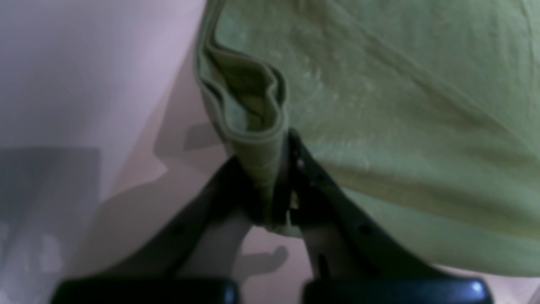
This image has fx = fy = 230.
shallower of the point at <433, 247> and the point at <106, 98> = the point at <106, 98>
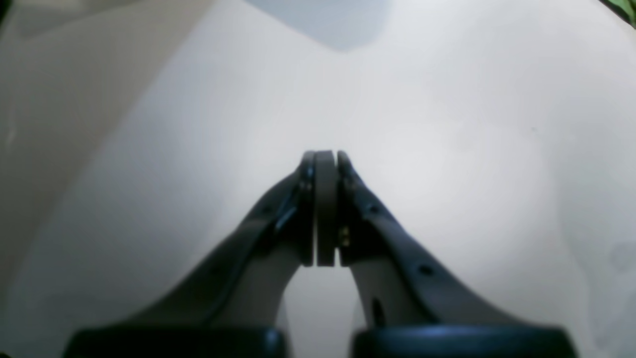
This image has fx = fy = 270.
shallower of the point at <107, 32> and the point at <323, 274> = the point at <323, 274>
